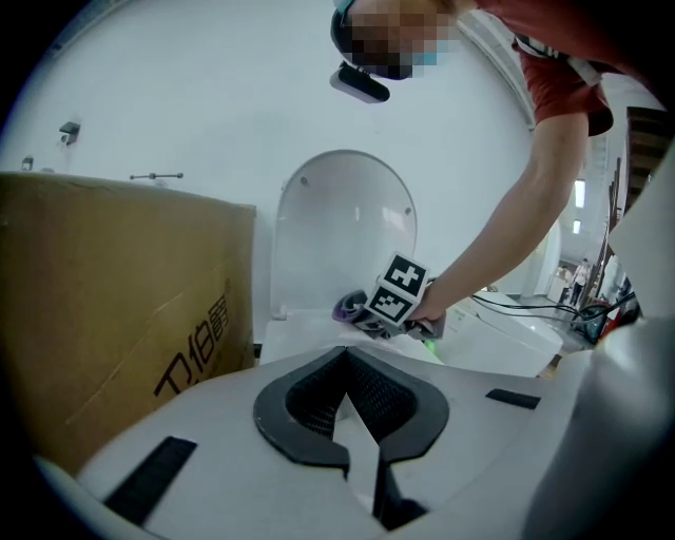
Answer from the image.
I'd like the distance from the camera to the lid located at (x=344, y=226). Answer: Approximately 0.362 meters.
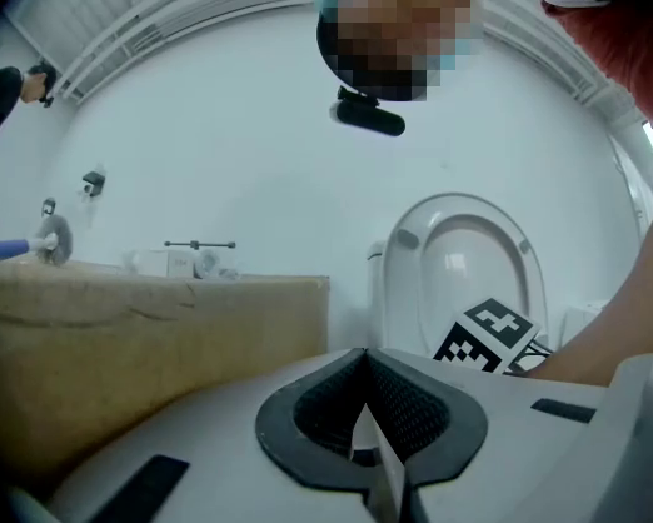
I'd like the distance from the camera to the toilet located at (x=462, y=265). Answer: Approximately 0.284 meters.
